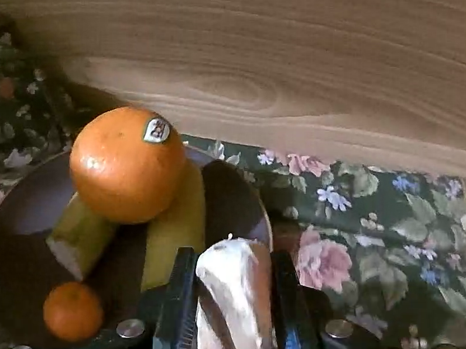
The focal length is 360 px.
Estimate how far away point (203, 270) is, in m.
0.099
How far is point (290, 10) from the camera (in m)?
0.247
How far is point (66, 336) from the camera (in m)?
0.163
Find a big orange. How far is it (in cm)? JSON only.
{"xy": [127, 156], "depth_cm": 17.7}
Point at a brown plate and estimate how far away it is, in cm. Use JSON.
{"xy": [20, 269], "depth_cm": 20.2}
